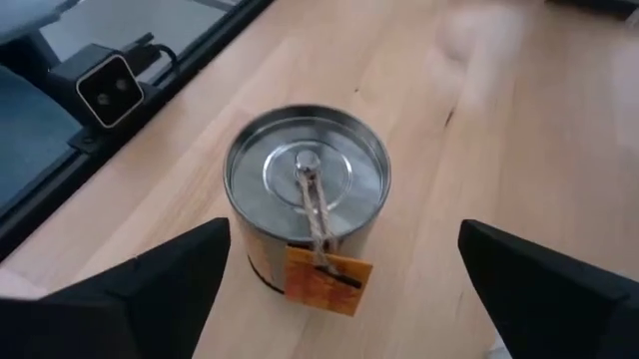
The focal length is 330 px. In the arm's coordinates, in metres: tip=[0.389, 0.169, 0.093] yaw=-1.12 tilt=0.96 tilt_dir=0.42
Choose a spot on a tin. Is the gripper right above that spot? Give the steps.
Tin: at (308, 189)
Going straight down, the gripper lands at: (343, 255)
Error right in the image ≈ -0.014 m
Error up in the image ≈ 0.024 m
Image right, in the arm's axes = (cos(yaw), sin(yaw)) = (cos(-1.12), sin(-1.12)) = (0.436, -0.900)
Image up, in the arm's axes = (-sin(yaw), cos(yaw)) = (0.900, 0.436)
Move = error right × image right + error up × image up = -0.014 × (0.436, -0.900) + 0.024 × (0.900, 0.436) = (0.015, 0.023) m
Target = tip + move = (0.389, 0.169) + (0.015, 0.023) = (0.404, 0.192) m
Distance to move = √(0.015² + 0.023²) = 0.027 m
Lined up (within 0.02 m)? 0.027 ≥ 0.02, so no
